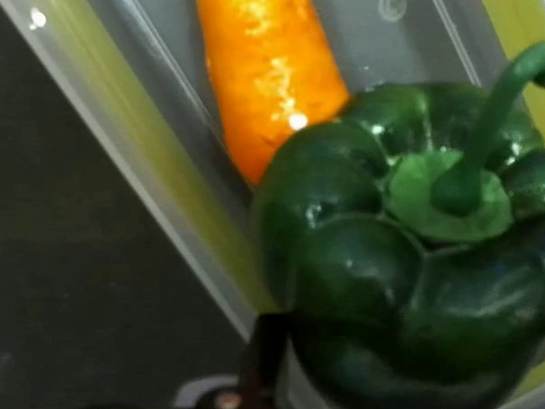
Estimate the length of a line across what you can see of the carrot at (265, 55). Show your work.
Physical size ≈ 3.4 cm
Endpoints: (208, 70), (326, 41)
Apparent size = √((326 − 208)² + (70 − 41)²) = 122 px
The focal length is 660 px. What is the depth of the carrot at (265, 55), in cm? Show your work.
Distance from the camera = focal length × physical size ÷ apparent size = 660 × 3.4 ÷ 122 = 18.4 cm
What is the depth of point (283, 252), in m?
0.147
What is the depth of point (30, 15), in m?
0.205
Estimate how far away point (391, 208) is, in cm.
14.6
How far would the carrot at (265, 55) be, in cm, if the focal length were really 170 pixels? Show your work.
Distance from the camera = focal length × physical size ÷ apparent size = 170 × 3.4 ÷ 122 = 4.7 cm
